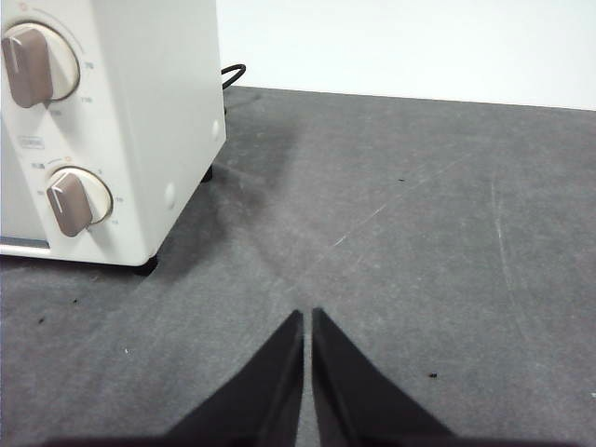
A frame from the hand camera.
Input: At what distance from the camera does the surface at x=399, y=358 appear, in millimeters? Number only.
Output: 255
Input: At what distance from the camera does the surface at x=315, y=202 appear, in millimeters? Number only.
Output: 403
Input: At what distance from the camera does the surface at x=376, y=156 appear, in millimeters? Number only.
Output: 495
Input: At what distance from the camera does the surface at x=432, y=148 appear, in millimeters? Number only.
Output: 521
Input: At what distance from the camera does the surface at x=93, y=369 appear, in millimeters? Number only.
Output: 239
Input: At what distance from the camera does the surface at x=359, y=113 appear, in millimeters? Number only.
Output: 617
